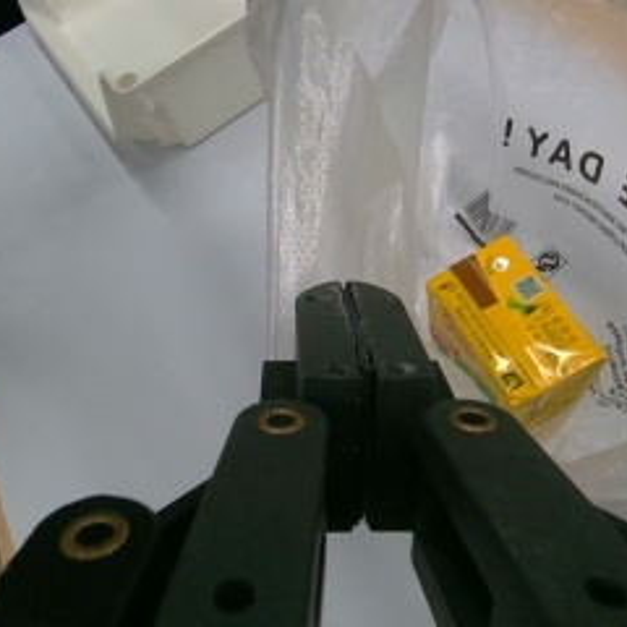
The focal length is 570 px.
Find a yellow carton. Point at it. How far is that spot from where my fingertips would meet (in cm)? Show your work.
Where the fingertips would meet: at (354, 346), depth ~ 11.2 cm
Yellow carton: at (513, 335), depth ~ 21.2 cm
Forward = object depth - fingertip depth = 21.2 - 11.2 = 10.0 cm
Right of the fingertips ~ 6.7 cm
Down from the fingertips ~ 0.2 cm
Distance = sqrt(forward**2 + right**2 + down**2) = sqrt(10.0**2 + 6.7**2 + 0.2**2) = 12.0 cm
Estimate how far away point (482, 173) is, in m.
0.335
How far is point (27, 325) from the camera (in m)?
0.406
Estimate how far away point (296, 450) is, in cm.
6.8
